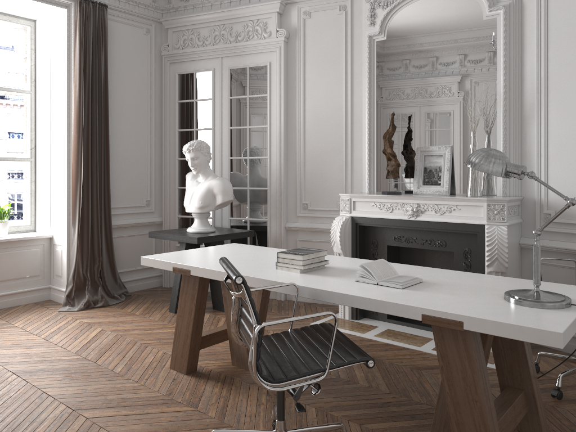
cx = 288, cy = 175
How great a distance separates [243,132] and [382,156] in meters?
1.58

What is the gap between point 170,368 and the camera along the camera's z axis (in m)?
3.37

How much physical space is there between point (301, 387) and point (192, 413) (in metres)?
1.01

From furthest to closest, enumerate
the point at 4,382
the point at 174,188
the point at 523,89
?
the point at 174,188
the point at 523,89
the point at 4,382

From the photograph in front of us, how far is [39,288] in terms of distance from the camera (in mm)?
5169

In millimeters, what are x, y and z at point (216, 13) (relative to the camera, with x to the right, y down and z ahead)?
(-793, -1789, 5494)

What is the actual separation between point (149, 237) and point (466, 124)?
10.4 feet

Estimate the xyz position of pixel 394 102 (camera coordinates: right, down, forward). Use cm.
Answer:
(100, -68, 467)

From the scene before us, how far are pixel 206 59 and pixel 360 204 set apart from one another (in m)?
2.51

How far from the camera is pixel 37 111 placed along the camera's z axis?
5451 millimetres

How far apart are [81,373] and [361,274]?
2035 millimetres

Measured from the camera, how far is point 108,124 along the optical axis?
5.26 meters

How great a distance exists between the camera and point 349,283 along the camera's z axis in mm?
2586

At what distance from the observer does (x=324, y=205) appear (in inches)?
201

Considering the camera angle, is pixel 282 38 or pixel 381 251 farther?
pixel 282 38

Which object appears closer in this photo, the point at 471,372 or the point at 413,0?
the point at 471,372

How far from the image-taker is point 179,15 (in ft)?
19.1

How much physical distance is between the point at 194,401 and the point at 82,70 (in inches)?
140

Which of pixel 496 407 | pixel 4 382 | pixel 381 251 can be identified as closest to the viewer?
pixel 496 407

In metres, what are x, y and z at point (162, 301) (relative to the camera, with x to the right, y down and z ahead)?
(-1.31, 1.31, 5.19)

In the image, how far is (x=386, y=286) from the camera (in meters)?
2.52

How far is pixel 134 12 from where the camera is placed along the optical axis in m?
5.63

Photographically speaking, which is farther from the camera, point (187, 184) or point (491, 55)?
point (187, 184)
